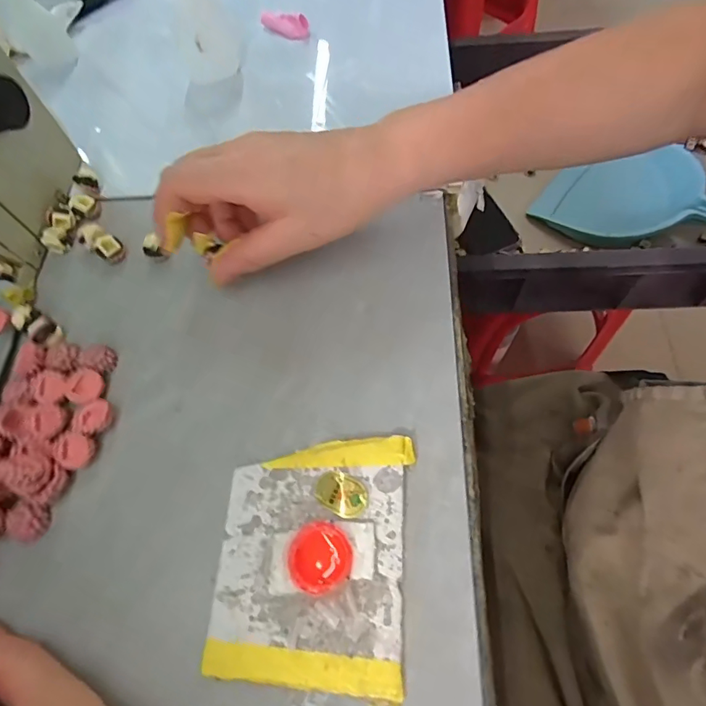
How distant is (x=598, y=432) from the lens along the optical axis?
0.350m

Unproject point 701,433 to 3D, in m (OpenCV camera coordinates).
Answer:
(0.155, 0.036, 0.209)

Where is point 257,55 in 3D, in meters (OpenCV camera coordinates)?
(-0.080, -0.247, 0.385)

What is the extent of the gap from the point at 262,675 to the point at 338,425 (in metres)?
0.118

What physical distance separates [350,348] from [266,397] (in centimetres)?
5.6

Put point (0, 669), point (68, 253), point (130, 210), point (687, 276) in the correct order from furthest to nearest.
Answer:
point (687, 276) > point (130, 210) > point (68, 253) > point (0, 669)

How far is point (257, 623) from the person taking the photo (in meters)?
0.222

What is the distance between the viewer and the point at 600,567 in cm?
27.3

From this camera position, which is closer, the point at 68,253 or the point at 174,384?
the point at 174,384

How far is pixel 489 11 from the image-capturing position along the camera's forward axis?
1401mm

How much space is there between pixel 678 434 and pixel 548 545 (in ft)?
0.464

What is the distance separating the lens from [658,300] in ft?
1.964

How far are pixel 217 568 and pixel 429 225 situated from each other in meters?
0.232

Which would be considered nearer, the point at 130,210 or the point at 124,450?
the point at 124,450

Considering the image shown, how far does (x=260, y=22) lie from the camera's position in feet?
1.301

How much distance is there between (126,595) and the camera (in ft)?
0.758

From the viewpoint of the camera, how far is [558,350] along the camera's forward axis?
1.120 m

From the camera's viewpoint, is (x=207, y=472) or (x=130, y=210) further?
(x=130, y=210)

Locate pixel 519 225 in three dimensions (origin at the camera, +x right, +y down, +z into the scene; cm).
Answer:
(23.9, -18.3, 67.0)

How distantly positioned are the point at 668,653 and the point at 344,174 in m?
0.264

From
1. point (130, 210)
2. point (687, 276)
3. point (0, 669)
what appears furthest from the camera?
point (687, 276)

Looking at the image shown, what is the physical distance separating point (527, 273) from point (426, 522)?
15.05 inches

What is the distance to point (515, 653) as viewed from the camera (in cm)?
30.4
